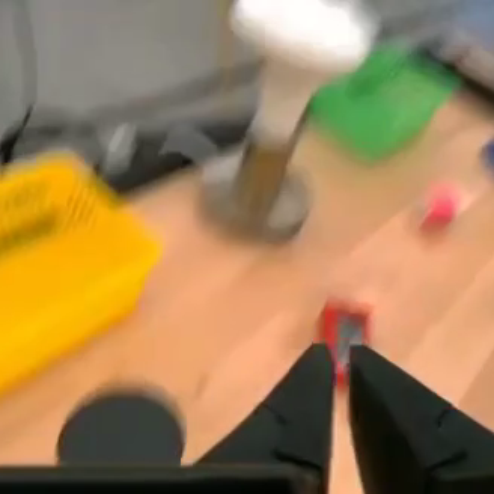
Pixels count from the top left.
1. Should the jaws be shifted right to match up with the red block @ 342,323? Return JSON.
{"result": true}
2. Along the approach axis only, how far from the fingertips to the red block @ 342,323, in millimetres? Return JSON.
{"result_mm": 226}
